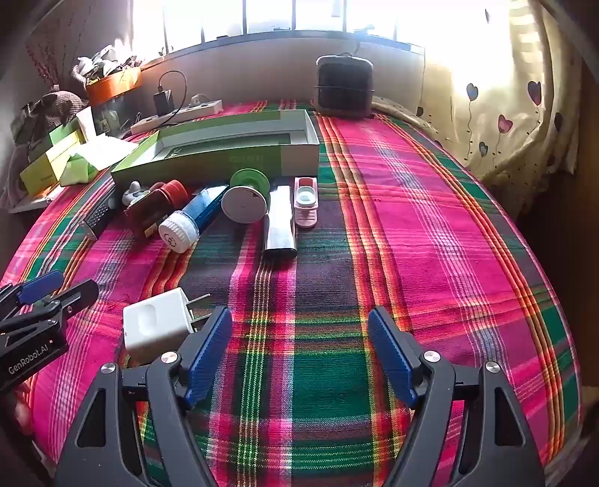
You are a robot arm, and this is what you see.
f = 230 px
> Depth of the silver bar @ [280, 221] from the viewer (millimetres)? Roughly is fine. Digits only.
163
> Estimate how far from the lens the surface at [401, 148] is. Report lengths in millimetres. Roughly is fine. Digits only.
297
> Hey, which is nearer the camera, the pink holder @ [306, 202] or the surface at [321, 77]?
pink holder @ [306, 202]
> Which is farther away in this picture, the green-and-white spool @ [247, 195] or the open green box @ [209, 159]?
open green box
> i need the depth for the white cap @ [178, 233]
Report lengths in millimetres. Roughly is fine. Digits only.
140
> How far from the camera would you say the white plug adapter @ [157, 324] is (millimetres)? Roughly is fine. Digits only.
97
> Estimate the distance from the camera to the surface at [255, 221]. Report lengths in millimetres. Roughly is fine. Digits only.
174
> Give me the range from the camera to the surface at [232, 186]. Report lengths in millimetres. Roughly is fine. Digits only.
181
